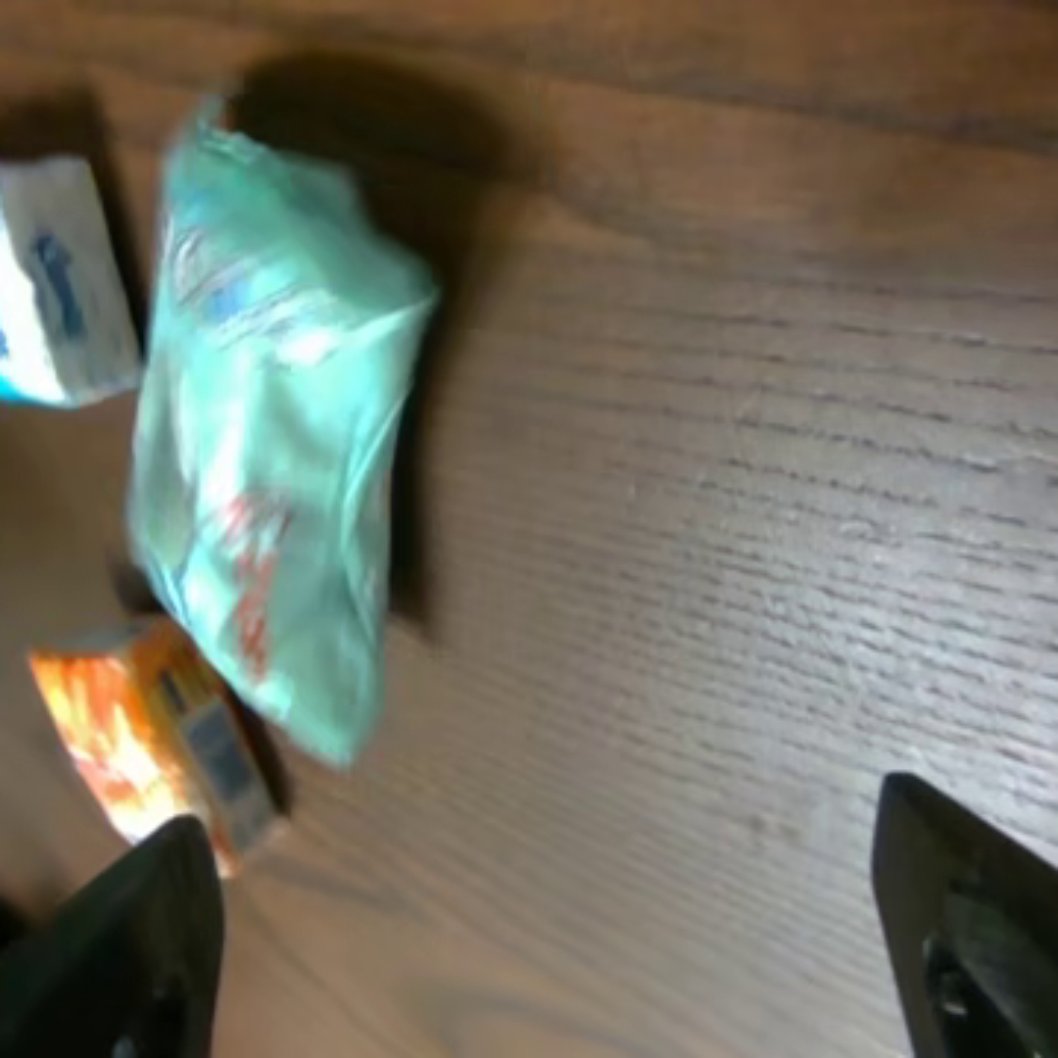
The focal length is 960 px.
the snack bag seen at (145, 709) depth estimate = 0.251 m
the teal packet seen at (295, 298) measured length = 0.102 m
